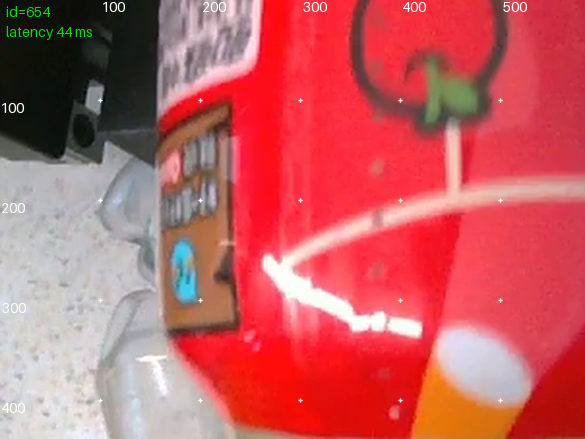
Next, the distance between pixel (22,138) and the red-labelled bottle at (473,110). Around 77 mm.
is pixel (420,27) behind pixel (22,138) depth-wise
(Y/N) N.
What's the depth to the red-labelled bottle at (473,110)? Around 59 mm.
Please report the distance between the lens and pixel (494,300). Around 58 mm.
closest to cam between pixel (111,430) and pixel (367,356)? Pixel (367,356).
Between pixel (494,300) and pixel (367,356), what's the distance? Around 12 mm.
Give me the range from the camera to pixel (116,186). Around 270 mm.
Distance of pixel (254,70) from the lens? Around 68 mm.
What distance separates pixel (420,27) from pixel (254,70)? Around 16 mm.
